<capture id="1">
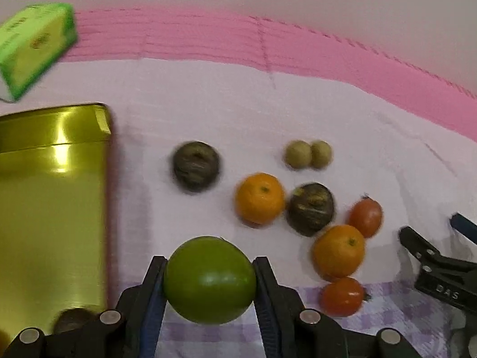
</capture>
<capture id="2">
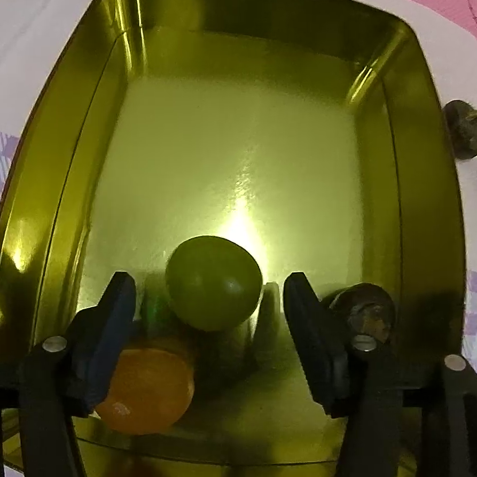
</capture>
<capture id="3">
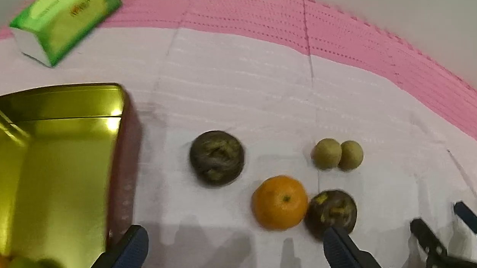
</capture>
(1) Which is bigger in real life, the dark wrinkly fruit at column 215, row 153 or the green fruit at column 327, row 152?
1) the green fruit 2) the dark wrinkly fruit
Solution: 2
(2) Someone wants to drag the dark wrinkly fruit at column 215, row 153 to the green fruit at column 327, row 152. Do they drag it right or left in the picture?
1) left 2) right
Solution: 2
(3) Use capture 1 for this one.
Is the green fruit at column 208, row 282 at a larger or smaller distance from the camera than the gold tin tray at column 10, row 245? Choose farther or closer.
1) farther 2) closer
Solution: 2
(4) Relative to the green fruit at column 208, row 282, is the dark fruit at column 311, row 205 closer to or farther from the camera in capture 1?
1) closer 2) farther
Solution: 2
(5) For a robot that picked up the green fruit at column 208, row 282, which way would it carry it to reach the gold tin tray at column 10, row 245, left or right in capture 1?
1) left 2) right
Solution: 1
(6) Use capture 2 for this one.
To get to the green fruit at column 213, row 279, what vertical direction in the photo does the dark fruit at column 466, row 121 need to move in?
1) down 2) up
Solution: 1
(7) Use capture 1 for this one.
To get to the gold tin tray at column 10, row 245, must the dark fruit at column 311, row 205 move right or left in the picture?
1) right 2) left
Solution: 2
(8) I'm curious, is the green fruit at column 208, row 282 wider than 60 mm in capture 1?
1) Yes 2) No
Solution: 2
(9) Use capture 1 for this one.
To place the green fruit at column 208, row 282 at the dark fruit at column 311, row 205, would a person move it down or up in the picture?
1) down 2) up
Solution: 2
